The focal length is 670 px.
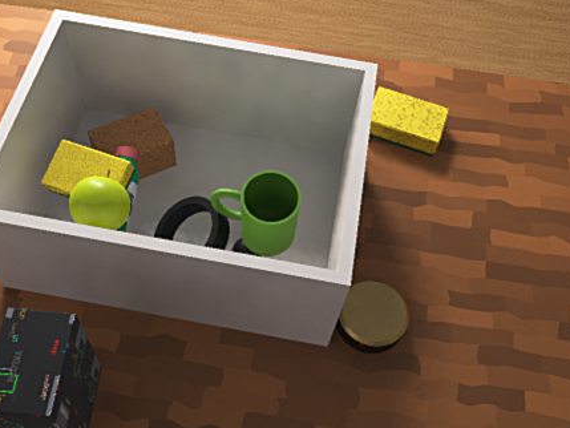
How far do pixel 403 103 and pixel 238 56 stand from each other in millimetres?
271

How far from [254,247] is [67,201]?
273 millimetres

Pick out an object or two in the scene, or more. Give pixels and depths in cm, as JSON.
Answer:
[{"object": "box", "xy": [41, 382], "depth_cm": 59.5}, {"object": "sponge", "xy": [407, 121], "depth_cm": 95.1}]

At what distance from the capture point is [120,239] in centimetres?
66.4

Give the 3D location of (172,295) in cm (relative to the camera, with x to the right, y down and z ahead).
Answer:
(-12.7, 9.2, 75.0)

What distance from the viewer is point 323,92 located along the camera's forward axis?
85.3 centimetres

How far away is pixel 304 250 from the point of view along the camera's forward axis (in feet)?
2.839

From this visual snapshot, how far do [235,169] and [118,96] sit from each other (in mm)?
190

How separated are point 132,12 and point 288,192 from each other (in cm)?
163.5

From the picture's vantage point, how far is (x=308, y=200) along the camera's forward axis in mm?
906

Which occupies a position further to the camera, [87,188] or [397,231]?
[397,231]

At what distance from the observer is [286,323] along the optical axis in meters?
0.765

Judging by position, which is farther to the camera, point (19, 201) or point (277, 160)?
point (277, 160)

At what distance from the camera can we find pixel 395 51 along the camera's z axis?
2.183 metres

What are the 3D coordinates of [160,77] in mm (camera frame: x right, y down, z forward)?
(-163, -178, 877)

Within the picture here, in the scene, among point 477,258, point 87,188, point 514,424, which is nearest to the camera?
point 87,188

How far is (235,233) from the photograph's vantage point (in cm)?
87.1

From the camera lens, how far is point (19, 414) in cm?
58.0
